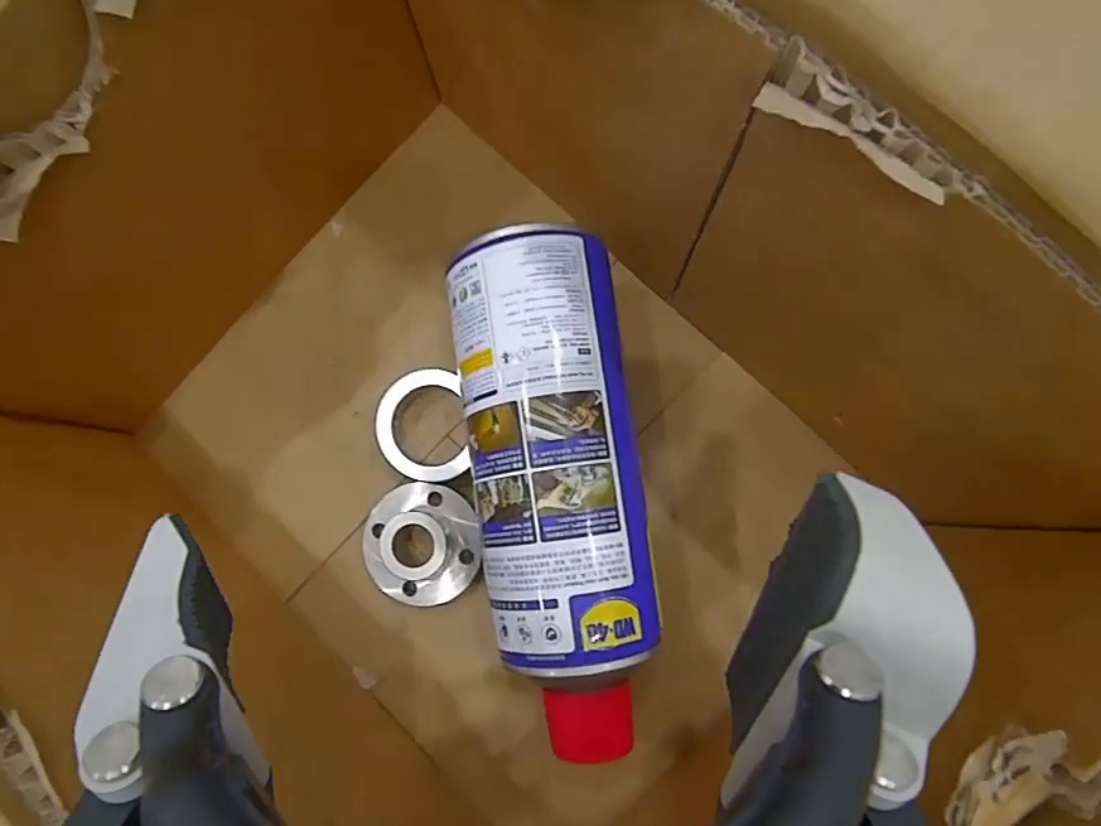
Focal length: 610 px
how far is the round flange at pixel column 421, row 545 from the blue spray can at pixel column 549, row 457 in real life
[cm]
10.3
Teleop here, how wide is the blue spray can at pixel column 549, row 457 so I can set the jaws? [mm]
59
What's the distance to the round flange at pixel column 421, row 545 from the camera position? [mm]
281
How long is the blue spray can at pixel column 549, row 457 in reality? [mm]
189
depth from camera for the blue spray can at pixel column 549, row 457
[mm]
203
